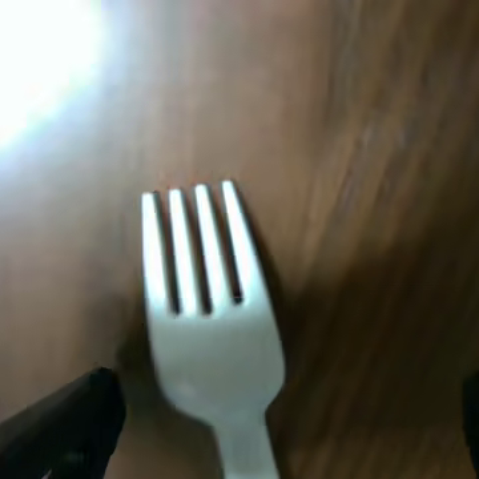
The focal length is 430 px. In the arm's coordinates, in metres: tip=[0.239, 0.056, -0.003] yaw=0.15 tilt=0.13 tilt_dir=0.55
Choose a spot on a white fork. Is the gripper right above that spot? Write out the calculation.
White fork: at (210, 338)
Going straight down, the gripper lands at: (279, 382)
Gap right in the image: about -0.014 m
Gap up in the image: about 0.012 m
Image right, in the arm's axes = (cos(yaw), sin(yaw)) = (cos(0.15), sin(0.15)) = (0.989, 0.149)
Image up, in the arm's axes = (-sin(yaw), cos(yaw)) = (-0.149, 0.989)
Move = gap right * image right + gap up * image up = -0.014 * (0.989, 0.149) + 0.012 * (-0.149, 0.989) = (-0.016, 0.010) m
Goal = tip + move = (0.239, 0.056) + (-0.016, 0.010) = (0.223, 0.066) m
Length of the move = sqrt((-0.016)^2 + 0.010^2) = 0.019 m
Lined up (within 0.02 m)? 0.019 < 0.02, so yes
